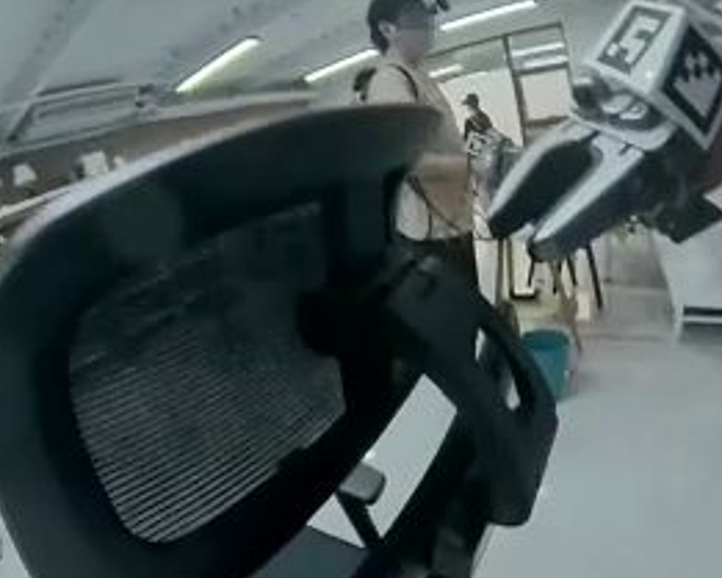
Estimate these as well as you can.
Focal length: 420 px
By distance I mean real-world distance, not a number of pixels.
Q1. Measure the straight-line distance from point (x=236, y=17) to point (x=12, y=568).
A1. 16.5 ft.

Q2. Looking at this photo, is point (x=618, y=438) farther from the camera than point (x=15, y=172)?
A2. No.

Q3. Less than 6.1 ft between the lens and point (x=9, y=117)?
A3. No.

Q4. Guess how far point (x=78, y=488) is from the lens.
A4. 0.4 ft.

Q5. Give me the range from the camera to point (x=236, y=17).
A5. 13.2 ft.

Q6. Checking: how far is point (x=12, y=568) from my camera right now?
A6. 4.4 ft.

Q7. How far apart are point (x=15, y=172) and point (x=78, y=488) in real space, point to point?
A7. 16.9 ft.

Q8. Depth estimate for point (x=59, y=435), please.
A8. 0.4 ft.

